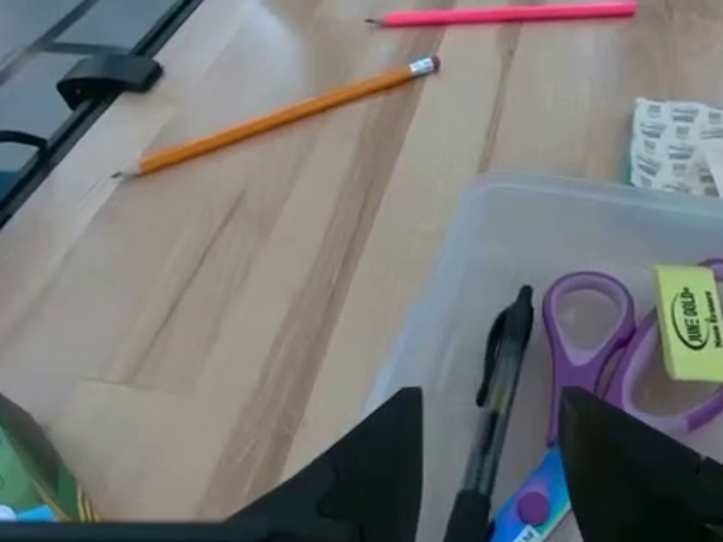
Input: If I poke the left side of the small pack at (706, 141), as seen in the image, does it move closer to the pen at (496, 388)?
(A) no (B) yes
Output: A
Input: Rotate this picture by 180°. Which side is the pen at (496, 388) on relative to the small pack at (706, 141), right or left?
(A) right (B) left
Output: A
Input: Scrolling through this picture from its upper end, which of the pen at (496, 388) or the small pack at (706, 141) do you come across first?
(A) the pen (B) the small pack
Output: B
